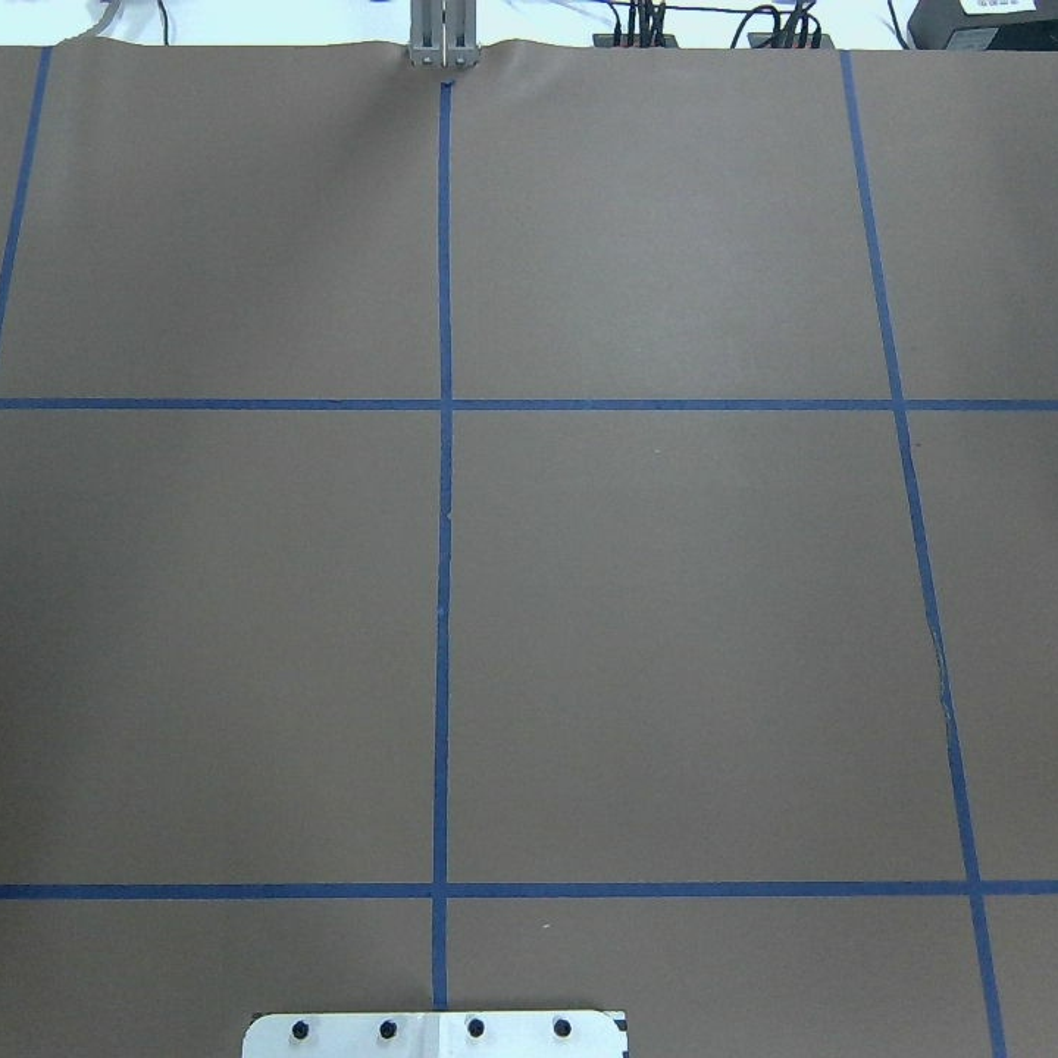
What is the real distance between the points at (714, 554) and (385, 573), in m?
0.27
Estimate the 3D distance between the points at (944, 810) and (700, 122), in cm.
67.4
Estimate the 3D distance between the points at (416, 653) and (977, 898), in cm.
45.8
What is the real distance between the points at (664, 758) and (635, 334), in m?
0.38
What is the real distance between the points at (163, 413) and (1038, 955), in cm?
80.8
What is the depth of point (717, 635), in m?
0.83
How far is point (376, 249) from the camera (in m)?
0.96
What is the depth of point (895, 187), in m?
0.98
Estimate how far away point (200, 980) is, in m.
0.74
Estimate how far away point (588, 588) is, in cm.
84.1
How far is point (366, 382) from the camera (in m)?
0.91
